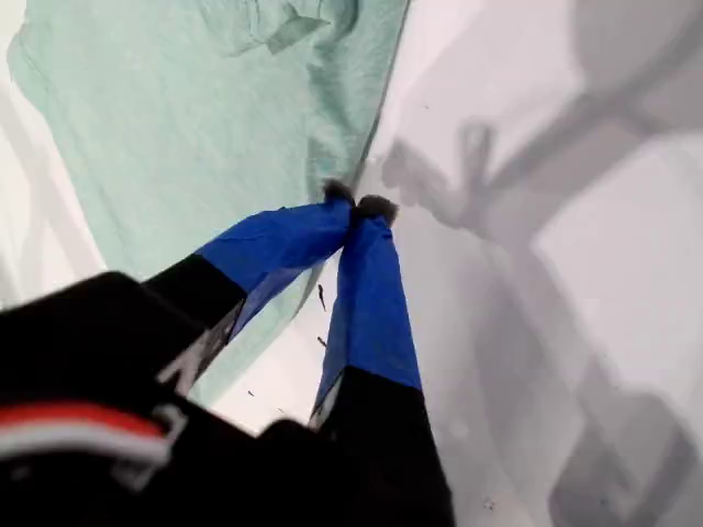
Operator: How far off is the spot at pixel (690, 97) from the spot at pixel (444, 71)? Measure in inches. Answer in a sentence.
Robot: The straight-line distance between the spot at pixel (444, 71) and the spot at pixel (690, 97) is 2.4 inches.
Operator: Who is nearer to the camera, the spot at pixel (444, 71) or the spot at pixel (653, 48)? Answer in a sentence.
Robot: Checking the spot at pixel (444, 71) against the spot at pixel (653, 48), the one with less depth is the spot at pixel (653, 48).
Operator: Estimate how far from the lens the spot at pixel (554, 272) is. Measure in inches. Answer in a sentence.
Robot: The camera sees the spot at pixel (554, 272) at a depth of 5.8 inches.
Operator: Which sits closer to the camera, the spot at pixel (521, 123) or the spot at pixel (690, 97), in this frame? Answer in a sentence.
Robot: The spot at pixel (521, 123) and the spot at pixel (690, 97) differ in depth, and the closer of them is the spot at pixel (690, 97).
